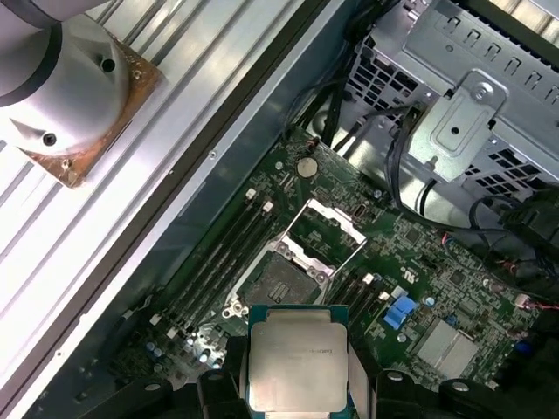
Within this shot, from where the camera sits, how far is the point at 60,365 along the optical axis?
0.615 feet

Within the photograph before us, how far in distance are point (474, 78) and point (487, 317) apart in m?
0.220

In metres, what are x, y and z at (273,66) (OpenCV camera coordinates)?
(-0.002, -0.083, 0.197)

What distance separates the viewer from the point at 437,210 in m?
0.353

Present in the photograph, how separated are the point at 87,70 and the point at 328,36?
0.217 m

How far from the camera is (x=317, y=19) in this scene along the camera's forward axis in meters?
0.198

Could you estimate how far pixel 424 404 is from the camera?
10.6cm

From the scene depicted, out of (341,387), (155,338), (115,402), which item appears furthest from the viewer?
(155,338)

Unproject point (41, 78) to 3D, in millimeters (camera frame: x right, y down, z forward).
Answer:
(-188, -108, 273)

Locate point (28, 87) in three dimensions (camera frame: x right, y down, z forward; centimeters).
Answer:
(-19.7, -9.9, 27.1)

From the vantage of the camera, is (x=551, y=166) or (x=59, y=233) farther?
(x=59, y=233)

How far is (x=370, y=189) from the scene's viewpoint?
0.342m

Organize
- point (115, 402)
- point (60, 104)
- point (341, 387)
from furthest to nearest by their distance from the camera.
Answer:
1. point (60, 104)
2. point (341, 387)
3. point (115, 402)

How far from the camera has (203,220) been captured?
302 mm

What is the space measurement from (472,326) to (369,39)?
0.279m

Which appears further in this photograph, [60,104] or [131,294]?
[60,104]

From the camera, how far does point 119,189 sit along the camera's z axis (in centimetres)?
36.7

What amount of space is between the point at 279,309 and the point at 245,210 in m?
0.188

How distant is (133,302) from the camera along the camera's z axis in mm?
295

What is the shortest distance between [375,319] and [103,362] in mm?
246

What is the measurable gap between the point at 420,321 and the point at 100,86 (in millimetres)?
379

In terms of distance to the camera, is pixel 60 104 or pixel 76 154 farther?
pixel 76 154

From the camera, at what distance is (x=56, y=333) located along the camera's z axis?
0.614 feet
